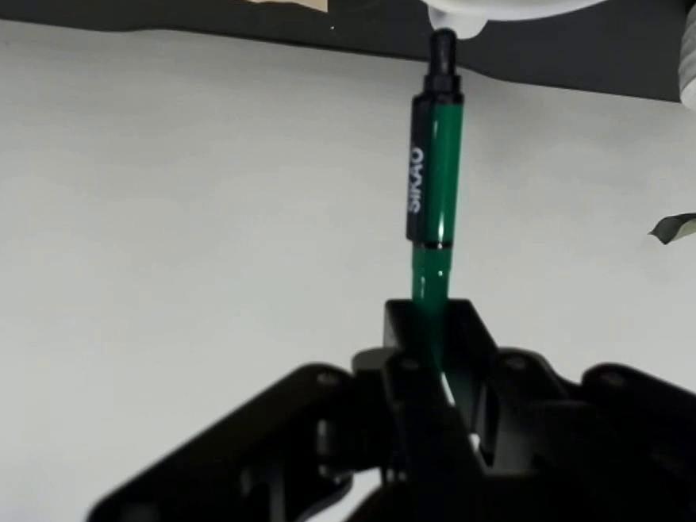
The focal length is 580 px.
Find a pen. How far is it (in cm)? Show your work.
Location: (435, 173)
Opposite edges: (407, 198), (456, 202)
Span in the image = sqrt((456 - 407)^2 + (202 - 198)^2) = 49 px
Actual span: about 1.2 cm
Depth = focal length * actual span / span in the image = 580 * 1.2 / 49 = 14.2 cm
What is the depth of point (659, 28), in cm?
35.8
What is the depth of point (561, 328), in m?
0.53
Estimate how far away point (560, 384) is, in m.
0.12
